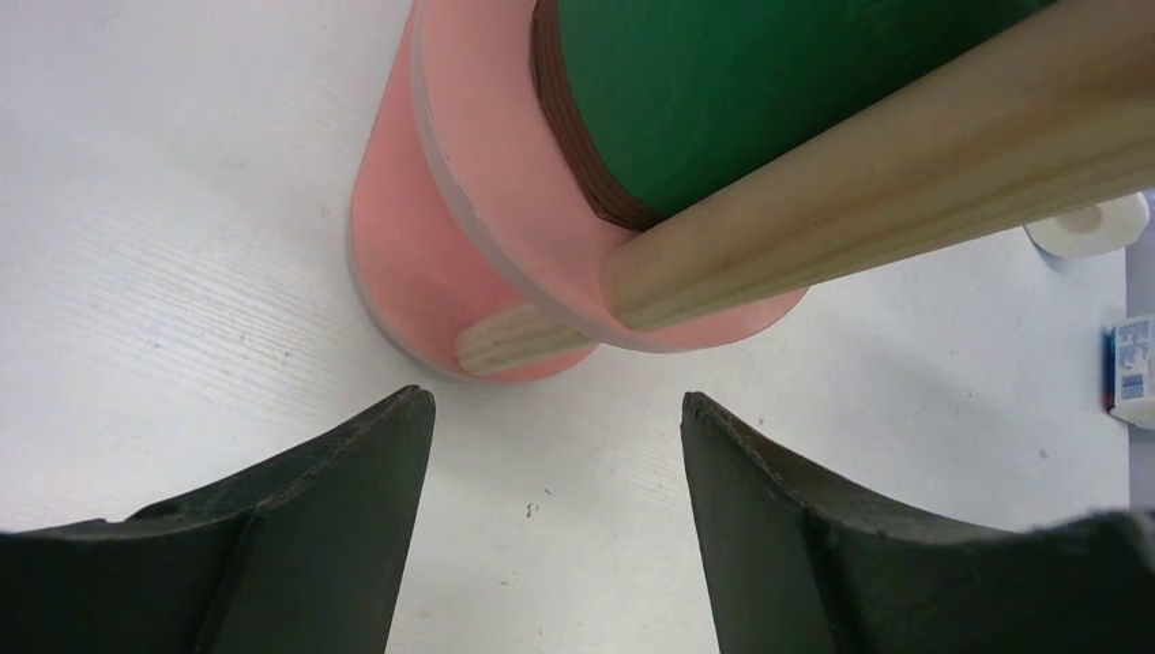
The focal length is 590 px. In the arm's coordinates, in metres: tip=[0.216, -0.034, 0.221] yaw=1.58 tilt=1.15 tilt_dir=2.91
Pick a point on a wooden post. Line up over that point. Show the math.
Wooden post: at (1012, 139)
Spot straight below the gripper: (397, 430)
Offset right in the image ≈ 0.028 m
Offset up in the image ≈ 0.031 m
Image right, in the arm's axes = (cos(yaw), sin(yaw)) = (cos(1.58), sin(1.58)) = (-0.009, 1.000)
Image up, in the arm's axes = (-sin(yaw), cos(yaw)) = (-1.000, -0.009)
Move = offset right * image right + offset up * image up = 0.028 * (-0.009, 1.000) + 0.031 * (-1.000, -0.009) = (-0.031, 0.028) m
New position = tip + move = (0.216, -0.034) + (-0.031, 0.028) = (0.185, -0.006) m
Distance to move = sqrt((-0.031)^2 + 0.028^2) = 0.042 m
Lined up already (within 0.02 m)? 0.042 >= 0.02, so no
